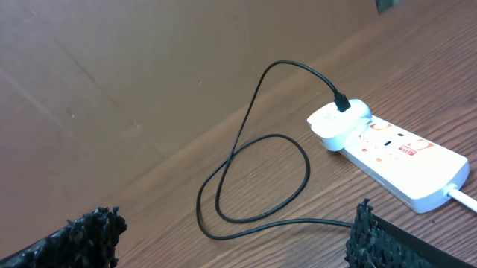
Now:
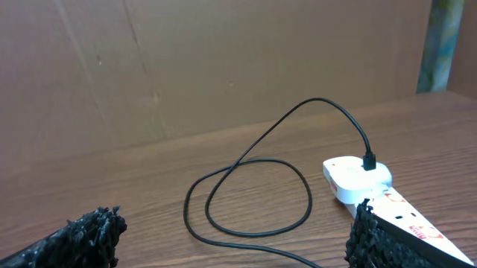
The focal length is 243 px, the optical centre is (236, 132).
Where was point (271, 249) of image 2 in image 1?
[284, 222]
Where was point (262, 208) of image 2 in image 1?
[266, 186]
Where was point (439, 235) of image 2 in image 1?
[429, 144]
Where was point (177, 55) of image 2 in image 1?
[138, 78]
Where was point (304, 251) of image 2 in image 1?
[314, 210]
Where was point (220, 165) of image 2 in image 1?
[218, 162]
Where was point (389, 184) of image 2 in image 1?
[368, 115]
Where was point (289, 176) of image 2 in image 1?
[282, 146]
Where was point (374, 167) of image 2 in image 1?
[349, 106]
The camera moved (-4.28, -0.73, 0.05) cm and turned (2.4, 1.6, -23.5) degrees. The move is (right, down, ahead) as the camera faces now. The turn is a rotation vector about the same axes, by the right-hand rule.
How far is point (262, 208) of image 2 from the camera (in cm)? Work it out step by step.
In image 1: (266, 186)
Lens distortion: small
Corrected for the turn = (266, 186) rotated by (-2.4, -1.6, 23.5) degrees = (233, 203)
Parallax in x = 233 - 262 = -29 px
Pixels from centre = 233 - 236 = -3 px
Depth = (focal length × move right - pixels from centre × move ahead) / parallax = (243 × (-4.28) - (-3) × 0.05) / (-29) = (-1040.04 - (-0.15)) / (-29) = -1039.89 / (-29) = 35.9 cm
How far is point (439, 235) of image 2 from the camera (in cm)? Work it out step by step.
In image 1: (429, 144)
Lens distortion: small
Corrected for the turn = (429, 144) rotated by (-2.4, -1.6, 23.5) degrees = (398, 227)
Parallax in x = 398 - 439 = -41 px
Pixels from centre = 398 - 236 = 162 px
Depth = (focal length × move right - pixels from centre × move ahead) / parallax = (243 × (-4.28) - 162 × 0.05) / (-41) = (-1040.04 - 8.1) / (-41) = -1048.14 / (-41) = 25.6 cm
